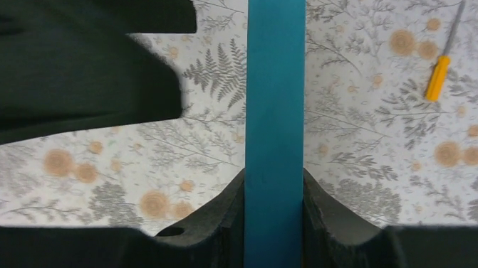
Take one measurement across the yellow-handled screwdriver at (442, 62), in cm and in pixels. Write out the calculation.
Physical span ≈ 16.2 cm
Endpoints: (430, 100), (463, 0)
Apparent span = sqrt((463 - 430)^2 + (100 - 0)^2) = 105 px
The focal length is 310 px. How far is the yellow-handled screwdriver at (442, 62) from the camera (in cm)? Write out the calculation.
Depth = focal length * physical span / apparent span = 310 * 16.2 / 105 = 47.8 cm
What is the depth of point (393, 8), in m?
0.45
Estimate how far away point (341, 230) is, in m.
0.07
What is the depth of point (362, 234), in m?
0.07
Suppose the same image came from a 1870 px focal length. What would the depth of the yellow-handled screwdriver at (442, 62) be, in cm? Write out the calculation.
Depth = focal length * physical span / apparent span = 1870 * 16.2 / 105 = 288.5 cm
